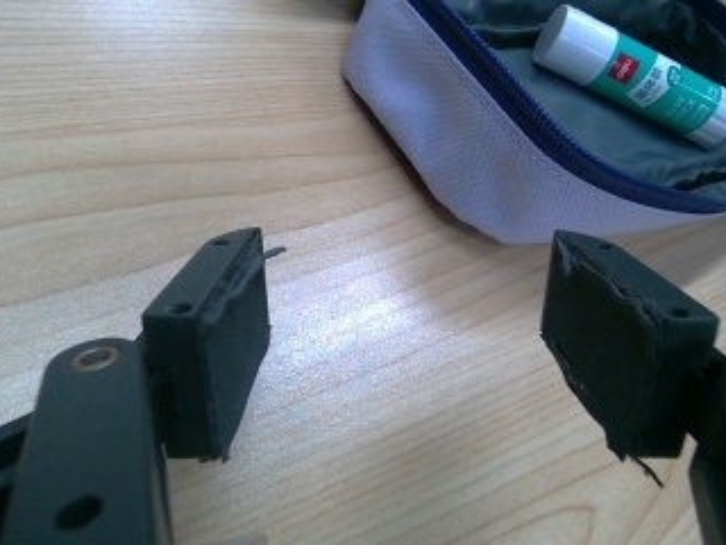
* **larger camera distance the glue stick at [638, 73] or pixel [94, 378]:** the glue stick at [638, 73]
